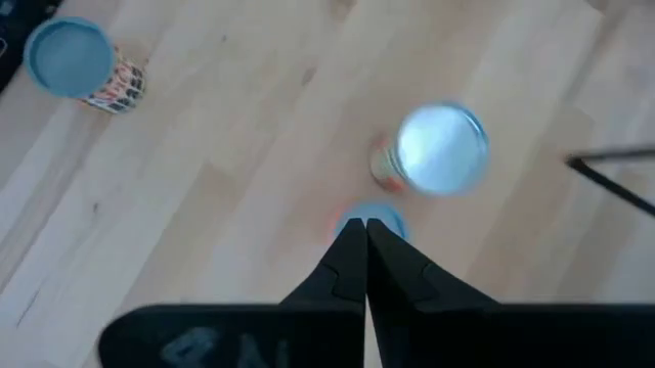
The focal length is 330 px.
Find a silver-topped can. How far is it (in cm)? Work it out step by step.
Position in the image: (440, 148)
Opposite edges: (429, 104), (429, 195)
Size in pixels = 195 − 104 = 91 px
Real size ≈ 6.4 cm
Distance from the camera = focal length × real size ÷ size in pixels = 330 × 6.4 ÷ 91 = 23.2 cm
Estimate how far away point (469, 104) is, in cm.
33.8
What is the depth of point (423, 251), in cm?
33.0
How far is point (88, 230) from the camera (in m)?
0.30
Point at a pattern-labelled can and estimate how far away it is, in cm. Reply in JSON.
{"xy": [71, 61], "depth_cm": 25.6}
